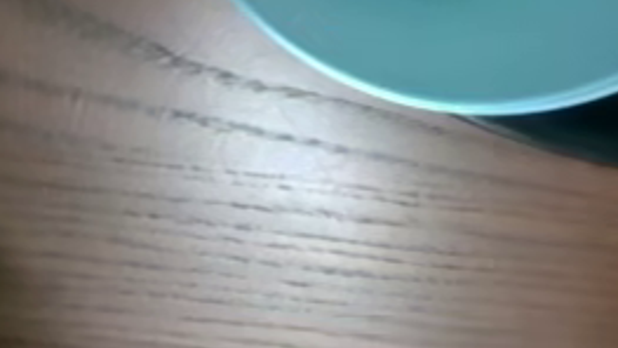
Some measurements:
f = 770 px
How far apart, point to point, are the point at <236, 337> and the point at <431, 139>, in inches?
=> 3.5 in
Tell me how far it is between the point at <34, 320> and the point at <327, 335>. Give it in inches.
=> 3.5 in
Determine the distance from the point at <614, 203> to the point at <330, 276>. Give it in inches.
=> 3.3 in
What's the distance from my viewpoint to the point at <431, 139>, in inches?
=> 8.0 in
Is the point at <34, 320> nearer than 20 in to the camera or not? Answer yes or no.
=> yes
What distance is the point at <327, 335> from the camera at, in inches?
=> 9.4 in
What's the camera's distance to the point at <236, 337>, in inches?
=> 9.4 in
